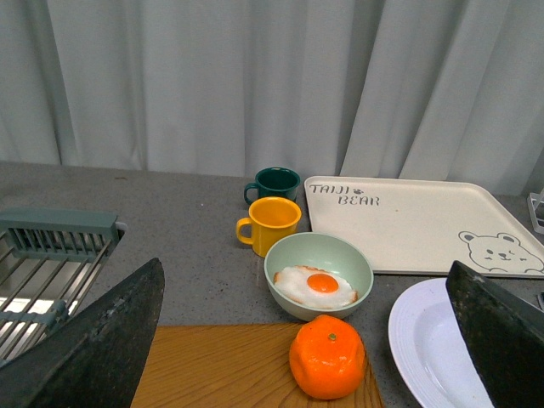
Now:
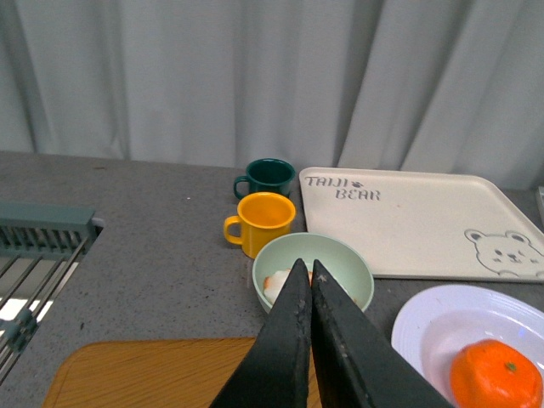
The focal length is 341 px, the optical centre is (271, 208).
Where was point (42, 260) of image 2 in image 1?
[68, 262]
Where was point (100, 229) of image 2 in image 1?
[122, 232]
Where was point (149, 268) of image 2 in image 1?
[168, 265]
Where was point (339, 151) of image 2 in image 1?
[341, 160]
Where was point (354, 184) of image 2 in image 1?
[355, 191]
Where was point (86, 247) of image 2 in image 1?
[109, 249]
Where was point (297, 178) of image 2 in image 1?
[302, 185]
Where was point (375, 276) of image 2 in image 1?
[375, 272]
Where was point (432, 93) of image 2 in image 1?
[425, 107]
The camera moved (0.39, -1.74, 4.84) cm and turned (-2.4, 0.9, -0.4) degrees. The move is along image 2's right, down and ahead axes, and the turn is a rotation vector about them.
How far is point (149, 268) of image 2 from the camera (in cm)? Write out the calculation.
Match in image 1: (168, 265)
Lens distortion: small
Corrected for the turn = (168, 265) rotated by (2.4, -0.9, 0.4) degrees = (162, 250)
Shift in y = 250 − 268 = -18 px
Pixels from centre = 250 − 208 = 42 px
Depth = (focal length × move down − pixels from centre × move ahead) / shift = (341 × (-1.74) − 42 × 4.84) / (-18) = (-593.34 − 203.28) / (-18) = -796.62 / (-18) = 44.3 cm
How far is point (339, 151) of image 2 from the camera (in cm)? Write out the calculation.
Match in image 1: (341, 160)
Lens distortion: small
Corrected for the turn = (341, 160) rotated by (2.4, -0.9, 0.4) degrees = (336, 146)
Shift in y = 146 − 151 = -5 px, too small to triangulate
Estimated depth ≈ 66.5 cm
